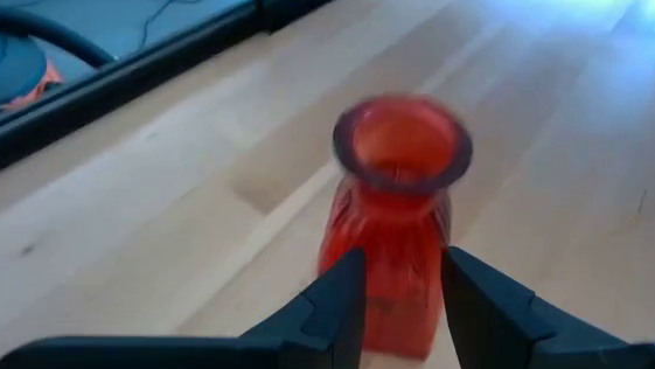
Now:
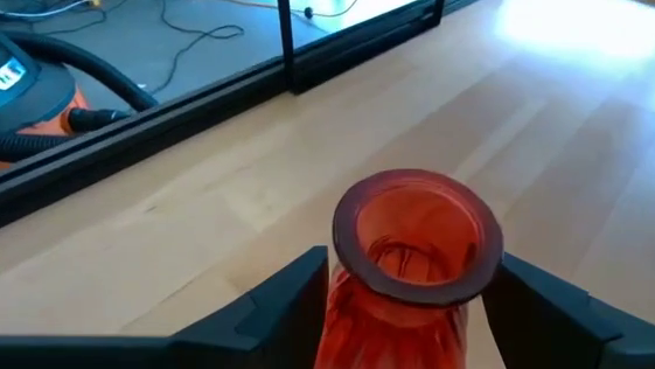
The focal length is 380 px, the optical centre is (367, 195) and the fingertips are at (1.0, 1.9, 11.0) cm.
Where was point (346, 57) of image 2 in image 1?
out of view
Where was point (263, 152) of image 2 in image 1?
[243, 85]
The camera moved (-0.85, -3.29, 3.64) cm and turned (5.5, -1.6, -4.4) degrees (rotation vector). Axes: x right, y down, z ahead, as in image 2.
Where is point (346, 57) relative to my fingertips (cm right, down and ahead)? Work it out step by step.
Same point in image 1: out of view, so can't triangulate
Depth ≈ 33.0 cm
Right of the camera = (x − centre x) × depth / focal length = (346 − 367) × 33.0 / 380 = -1.8 cm
Down from the camera = (y − centre y) × depth / focal length = (57 − 195) × 33.0 / 380 = -12.0 cm
Offset = (right, down, depth) − fingertips = (-1.8, -12.0, 33.0) − (1.0, 1.9, 11.0) = (-2.8, -13.9, 22.0) cm
Is that point where the fingertips would close? no
